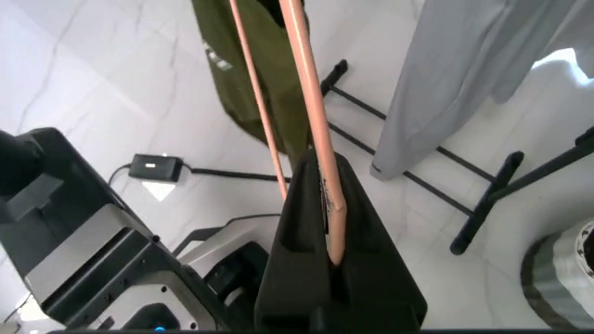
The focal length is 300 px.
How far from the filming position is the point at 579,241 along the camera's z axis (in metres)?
0.535

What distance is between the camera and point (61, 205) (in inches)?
16.58

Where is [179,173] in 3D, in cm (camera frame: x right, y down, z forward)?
(-47.0, 3.1, 120.3)

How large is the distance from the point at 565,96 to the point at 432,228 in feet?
2.238

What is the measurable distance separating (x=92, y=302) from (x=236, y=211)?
0.731 m

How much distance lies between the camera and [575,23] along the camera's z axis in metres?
0.963

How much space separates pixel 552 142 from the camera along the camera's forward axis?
0.996 m

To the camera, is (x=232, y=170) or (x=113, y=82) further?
(x=113, y=82)

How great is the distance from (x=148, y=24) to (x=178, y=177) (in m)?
0.931

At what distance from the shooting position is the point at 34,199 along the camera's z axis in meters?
0.423

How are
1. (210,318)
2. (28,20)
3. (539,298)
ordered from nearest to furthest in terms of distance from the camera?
(210,318) → (539,298) → (28,20)

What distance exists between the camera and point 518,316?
0.850 m

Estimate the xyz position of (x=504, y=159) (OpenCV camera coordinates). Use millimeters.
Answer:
(706, -21, 1002)

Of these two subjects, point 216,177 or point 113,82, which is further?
point 113,82

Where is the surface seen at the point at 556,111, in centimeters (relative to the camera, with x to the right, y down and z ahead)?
(91.0, -18.6, 103.0)

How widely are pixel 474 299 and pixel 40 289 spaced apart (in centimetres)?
103.2

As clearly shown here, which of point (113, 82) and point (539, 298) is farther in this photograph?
point (113, 82)

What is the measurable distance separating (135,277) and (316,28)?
1278 millimetres

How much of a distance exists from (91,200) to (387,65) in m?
1.140

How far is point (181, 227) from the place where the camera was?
1122 mm

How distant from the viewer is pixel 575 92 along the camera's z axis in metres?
1.042

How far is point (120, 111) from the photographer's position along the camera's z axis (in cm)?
137.4

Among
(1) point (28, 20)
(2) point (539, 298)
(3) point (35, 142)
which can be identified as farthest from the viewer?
(1) point (28, 20)
